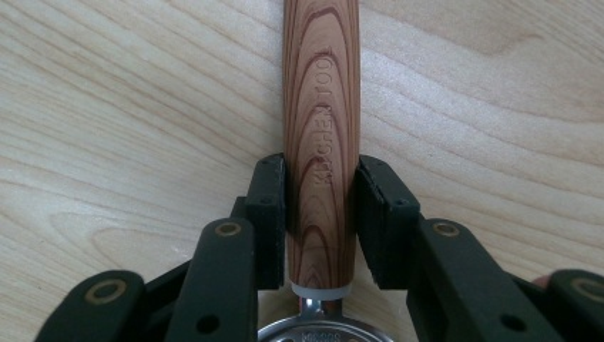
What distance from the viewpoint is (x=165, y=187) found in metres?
0.108

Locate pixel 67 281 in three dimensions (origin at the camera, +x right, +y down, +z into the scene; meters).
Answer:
(-0.086, 0.041, 0.113)

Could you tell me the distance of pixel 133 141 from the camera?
0.105 meters

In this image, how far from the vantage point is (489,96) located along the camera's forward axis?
10.6 centimetres

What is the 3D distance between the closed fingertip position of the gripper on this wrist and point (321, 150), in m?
0.032

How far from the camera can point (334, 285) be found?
0.087 metres

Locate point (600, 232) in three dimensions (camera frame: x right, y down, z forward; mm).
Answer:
(113, 23, 116)

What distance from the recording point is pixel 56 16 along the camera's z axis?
0.098m

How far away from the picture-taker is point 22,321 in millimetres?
115

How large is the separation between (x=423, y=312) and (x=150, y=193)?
0.093 m

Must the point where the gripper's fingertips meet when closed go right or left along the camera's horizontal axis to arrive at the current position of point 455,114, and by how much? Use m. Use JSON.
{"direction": "right", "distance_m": 0.045}

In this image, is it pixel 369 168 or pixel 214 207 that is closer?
pixel 369 168

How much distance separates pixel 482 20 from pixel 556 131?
0.156 feet

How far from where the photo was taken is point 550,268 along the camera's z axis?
11.8cm

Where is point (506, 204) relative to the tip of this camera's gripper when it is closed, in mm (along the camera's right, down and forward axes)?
(67, 6, 1)

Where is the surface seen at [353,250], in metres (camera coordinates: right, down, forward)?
(0.015, 0.023, 0.090)

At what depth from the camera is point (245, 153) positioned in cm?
10.7

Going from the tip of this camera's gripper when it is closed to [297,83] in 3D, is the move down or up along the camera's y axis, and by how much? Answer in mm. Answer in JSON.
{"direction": "up", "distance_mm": 30}

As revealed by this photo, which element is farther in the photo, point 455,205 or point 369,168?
point 455,205

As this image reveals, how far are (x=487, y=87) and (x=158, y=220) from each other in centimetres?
12.4

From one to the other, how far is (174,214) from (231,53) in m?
0.059

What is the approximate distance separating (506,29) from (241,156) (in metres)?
0.099

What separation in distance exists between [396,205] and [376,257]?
0.015 metres

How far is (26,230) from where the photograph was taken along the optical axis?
0.358 feet

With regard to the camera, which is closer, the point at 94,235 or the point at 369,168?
the point at 369,168
